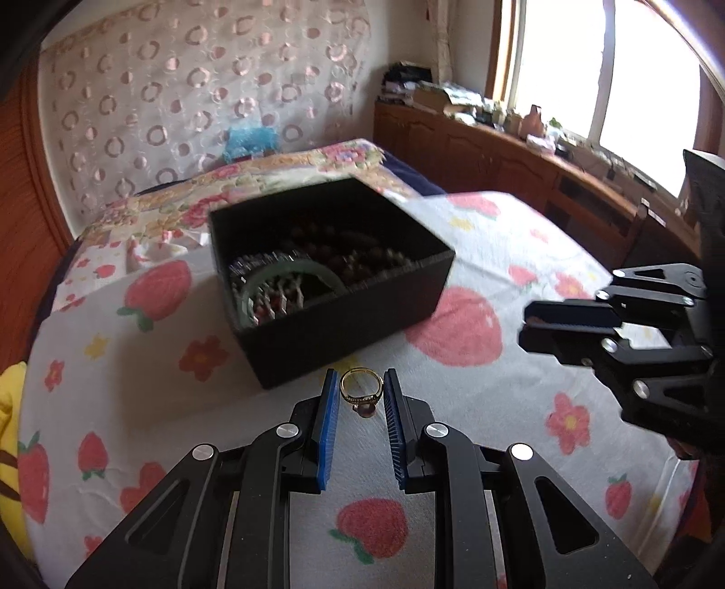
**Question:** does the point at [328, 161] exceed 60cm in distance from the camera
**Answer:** Yes.

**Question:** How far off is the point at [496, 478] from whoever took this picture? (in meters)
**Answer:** 0.060m.

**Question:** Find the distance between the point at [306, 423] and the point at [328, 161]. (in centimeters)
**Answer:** 128.5cm.

